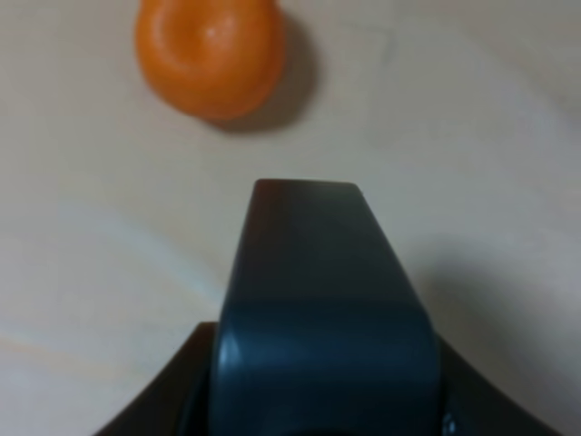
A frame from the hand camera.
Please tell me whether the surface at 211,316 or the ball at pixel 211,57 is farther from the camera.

The surface at 211,316.

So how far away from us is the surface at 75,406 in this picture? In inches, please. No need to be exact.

About 12 in.

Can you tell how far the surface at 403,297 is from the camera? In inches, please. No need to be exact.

About 4 in.

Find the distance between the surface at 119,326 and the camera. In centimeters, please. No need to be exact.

About 31 cm.

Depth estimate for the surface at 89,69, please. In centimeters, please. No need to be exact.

About 31 cm.

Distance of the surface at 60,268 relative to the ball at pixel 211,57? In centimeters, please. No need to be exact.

About 15 cm.

